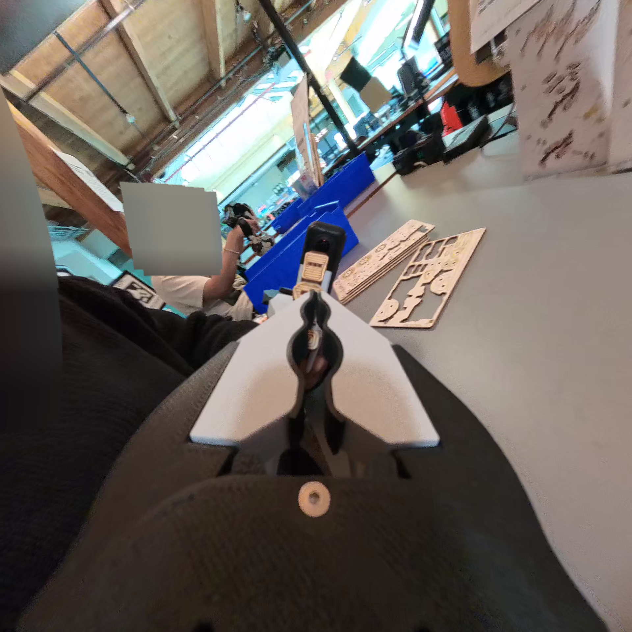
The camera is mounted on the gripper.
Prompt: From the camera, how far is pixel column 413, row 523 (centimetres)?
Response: That's 4.7 centimetres.

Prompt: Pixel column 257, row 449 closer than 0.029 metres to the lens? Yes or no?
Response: No

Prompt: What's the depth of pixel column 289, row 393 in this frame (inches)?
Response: Its depth is about 3.0 inches.

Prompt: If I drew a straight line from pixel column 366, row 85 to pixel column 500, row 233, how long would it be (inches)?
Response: roughly 111.7 inches

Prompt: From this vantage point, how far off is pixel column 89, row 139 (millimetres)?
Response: Pixel column 89, row 139 sits about 3713 millimetres away.

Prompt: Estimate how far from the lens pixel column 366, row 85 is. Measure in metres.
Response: Maybe 2.350 metres.

